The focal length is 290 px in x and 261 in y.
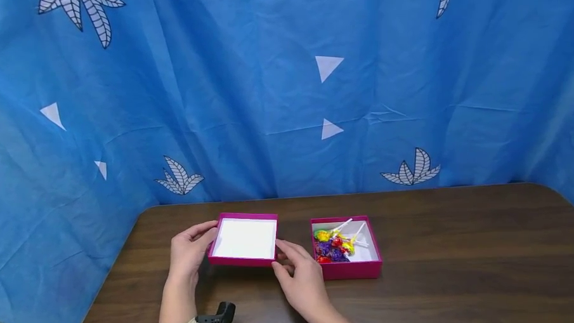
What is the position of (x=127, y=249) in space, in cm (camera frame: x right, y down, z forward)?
(-37.3, 22.8, 64.9)

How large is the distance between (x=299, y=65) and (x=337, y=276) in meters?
0.438

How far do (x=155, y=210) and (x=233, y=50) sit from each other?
0.496 m

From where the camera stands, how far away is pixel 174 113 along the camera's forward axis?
1.897 ft

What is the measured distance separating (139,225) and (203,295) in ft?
0.920

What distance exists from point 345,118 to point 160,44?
0.387m

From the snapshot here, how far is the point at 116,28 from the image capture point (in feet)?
1.663

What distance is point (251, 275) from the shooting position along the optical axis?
56.7 centimetres

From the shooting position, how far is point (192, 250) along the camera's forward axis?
49.0 cm

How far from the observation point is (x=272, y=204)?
2.497ft

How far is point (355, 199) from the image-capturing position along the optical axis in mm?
757

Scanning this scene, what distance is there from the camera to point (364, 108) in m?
0.613

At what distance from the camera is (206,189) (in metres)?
0.739

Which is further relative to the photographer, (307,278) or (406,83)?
(406,83)

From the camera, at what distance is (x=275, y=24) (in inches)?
19.24

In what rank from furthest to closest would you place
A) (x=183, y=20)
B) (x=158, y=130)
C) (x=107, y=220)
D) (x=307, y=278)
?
1. (x=158, y=130)
2. (x=107, y=220)
3. (x=183, y=20)
4. (x=307, y=278)

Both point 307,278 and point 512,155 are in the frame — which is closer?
point 307,278

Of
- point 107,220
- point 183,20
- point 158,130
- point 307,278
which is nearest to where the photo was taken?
point 307,278

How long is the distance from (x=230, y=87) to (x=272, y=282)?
0.424 metres

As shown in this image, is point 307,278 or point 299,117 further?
point 299,117

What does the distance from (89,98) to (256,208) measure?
46.7 cm

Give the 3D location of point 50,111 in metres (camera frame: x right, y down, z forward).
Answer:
(-0.396, -0.093, 0.463)

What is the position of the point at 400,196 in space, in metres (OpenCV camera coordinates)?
(0.283, 0.098, 0.752)
